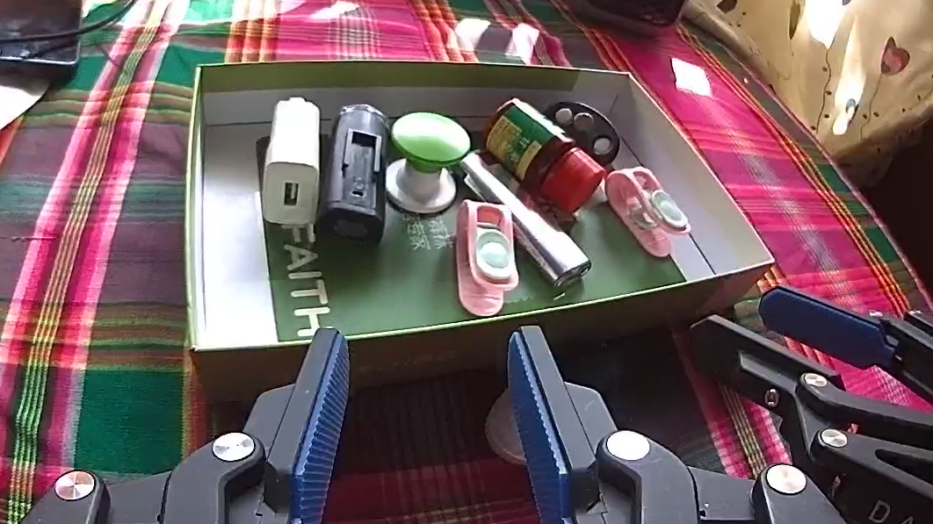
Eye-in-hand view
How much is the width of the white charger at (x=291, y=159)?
Roughly 0.8 in.
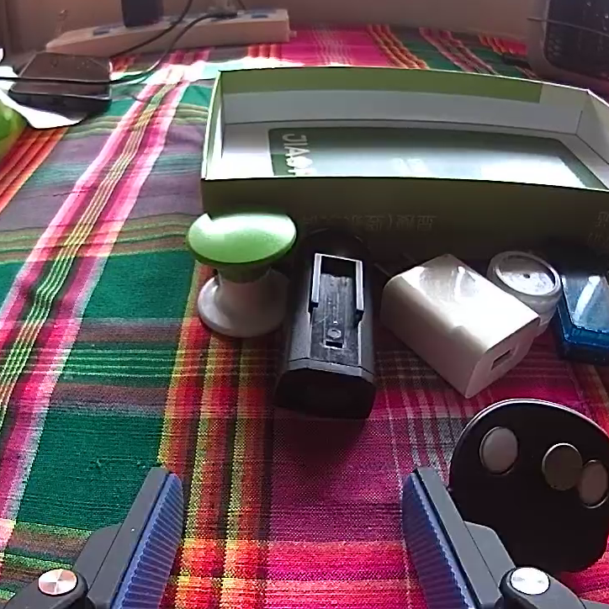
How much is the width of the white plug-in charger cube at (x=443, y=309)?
Roughly 1.7 in.
